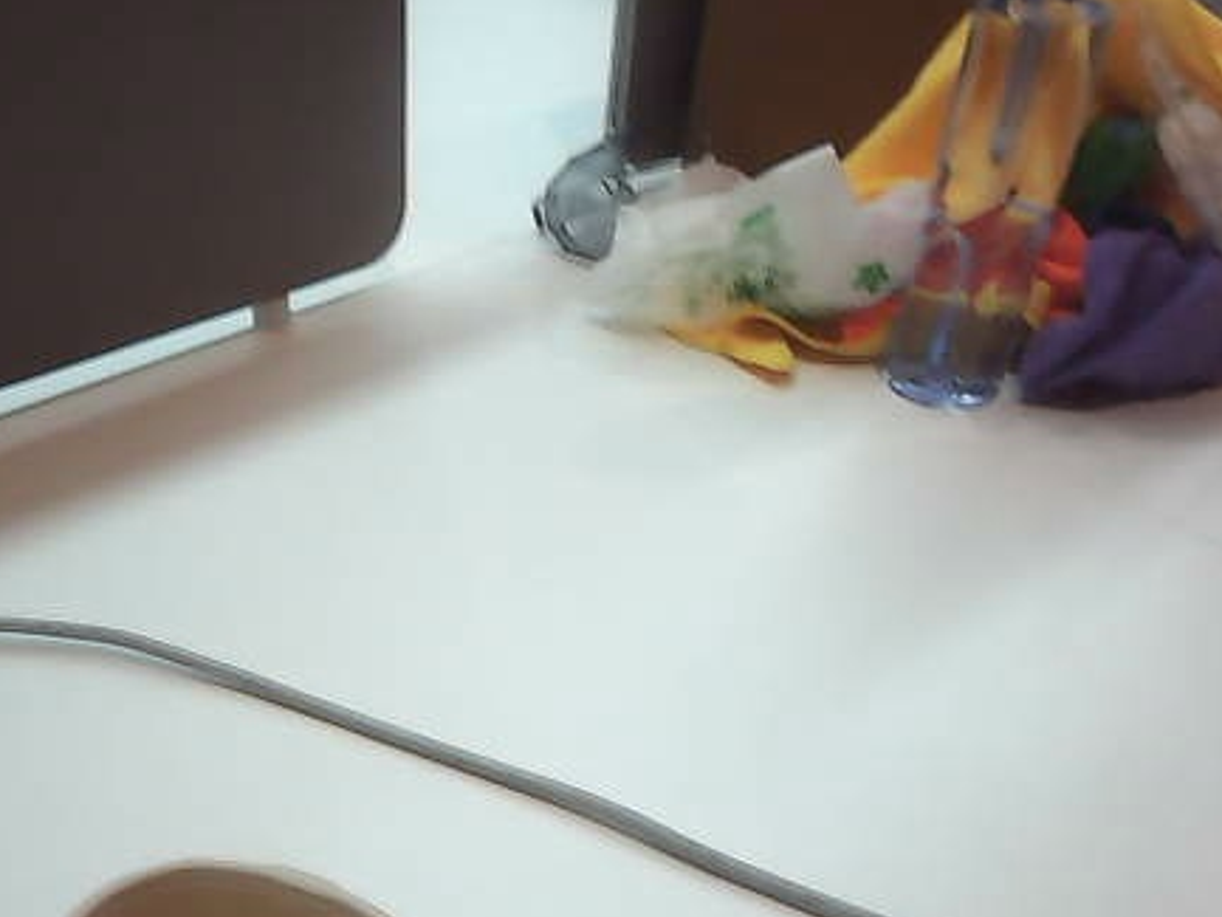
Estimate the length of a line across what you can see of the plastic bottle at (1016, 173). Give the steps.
Actual size ≈ 6.1 cm
Edge pixels: (940, 154), (1063, 186)
Apparent size = √((1063 − 940)² + (186 − 154)²) = 127 px
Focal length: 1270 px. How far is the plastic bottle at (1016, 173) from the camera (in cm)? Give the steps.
Depth = focal length × actual size ÷ apparent size = 1270 × 6.1 ÷ 127 = 61.0 cm
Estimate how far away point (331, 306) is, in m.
0.790
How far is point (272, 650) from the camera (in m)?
0.535
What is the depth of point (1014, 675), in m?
0.528
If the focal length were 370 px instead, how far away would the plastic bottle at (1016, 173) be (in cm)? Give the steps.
Depth = focal length × actual size ÷ apparent size = 370 × 6.1 ÷ 127 = 17.8 cm
